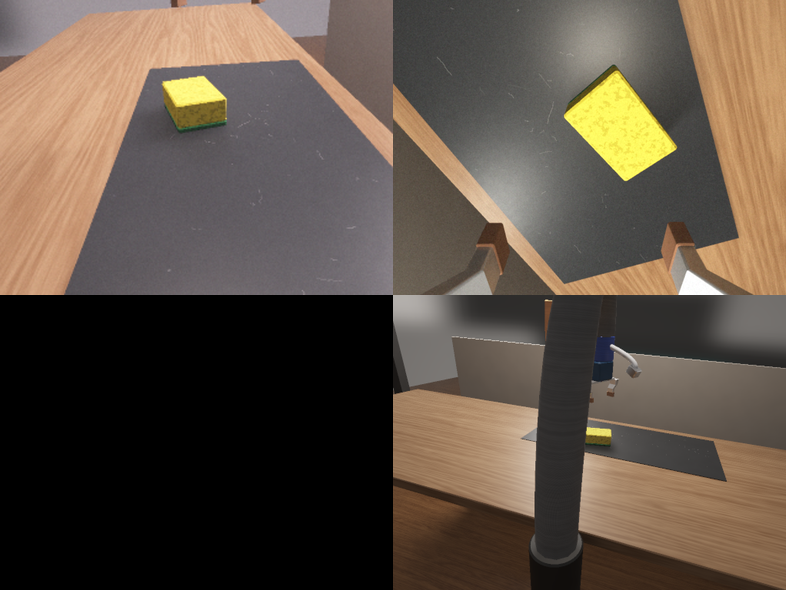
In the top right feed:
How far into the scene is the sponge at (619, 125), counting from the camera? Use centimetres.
21 cm
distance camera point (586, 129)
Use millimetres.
210 mm
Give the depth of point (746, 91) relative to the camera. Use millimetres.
230 mm
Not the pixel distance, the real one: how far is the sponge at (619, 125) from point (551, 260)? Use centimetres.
26 cm
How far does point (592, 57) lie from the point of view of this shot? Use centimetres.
22 cm
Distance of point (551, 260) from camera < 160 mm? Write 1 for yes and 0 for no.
0
